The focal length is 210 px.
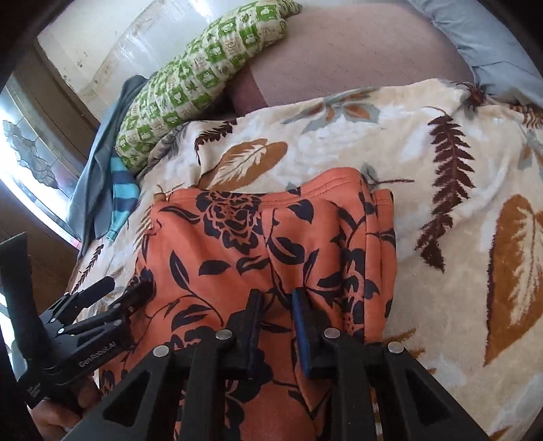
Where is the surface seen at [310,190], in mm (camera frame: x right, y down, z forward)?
(25, -35, 147)

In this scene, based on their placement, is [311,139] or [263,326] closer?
[263,326]

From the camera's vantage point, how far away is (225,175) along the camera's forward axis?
0.915 ft

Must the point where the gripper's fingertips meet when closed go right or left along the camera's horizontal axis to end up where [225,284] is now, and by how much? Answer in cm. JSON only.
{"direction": "left", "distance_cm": 3.3}

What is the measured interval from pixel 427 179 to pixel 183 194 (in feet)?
0.796

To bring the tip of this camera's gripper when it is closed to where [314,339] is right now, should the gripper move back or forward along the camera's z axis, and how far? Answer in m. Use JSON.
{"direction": "back", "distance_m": 0.051}

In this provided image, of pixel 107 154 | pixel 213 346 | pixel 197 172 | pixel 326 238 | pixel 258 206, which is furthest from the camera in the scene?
pixel 107 154

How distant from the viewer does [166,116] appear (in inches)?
13.63

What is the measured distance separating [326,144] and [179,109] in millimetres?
326

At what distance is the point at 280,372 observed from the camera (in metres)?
0.098

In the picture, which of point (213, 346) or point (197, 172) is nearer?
point (213, 346)

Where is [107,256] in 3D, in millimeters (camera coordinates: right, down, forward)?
(-350, 37, 331)

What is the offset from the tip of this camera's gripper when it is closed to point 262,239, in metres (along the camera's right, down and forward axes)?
(-0.009, -0.036, 0.013)

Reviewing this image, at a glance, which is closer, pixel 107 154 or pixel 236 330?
pixel 236 330

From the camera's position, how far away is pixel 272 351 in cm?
10.5

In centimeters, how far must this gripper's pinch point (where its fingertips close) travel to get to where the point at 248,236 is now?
4.7

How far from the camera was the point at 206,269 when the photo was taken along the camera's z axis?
13.7 cm

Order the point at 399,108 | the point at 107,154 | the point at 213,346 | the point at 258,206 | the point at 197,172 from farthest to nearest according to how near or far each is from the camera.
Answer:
the point at 107,154 → the point at 197,172 → the point at 399,108 → the point at 258,206 → the point at 213,346

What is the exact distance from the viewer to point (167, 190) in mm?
343

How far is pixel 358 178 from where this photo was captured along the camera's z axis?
0.128 m

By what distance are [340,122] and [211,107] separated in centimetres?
32.0

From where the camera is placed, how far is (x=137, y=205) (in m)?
0.368

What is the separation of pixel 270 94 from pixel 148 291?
1.371 feet

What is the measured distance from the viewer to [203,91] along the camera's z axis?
1.073 ft

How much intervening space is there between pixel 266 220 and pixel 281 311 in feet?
0.192

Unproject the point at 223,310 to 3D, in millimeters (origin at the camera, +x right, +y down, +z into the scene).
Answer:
(-33, 45, 125)

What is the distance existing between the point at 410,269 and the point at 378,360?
0.282 ft
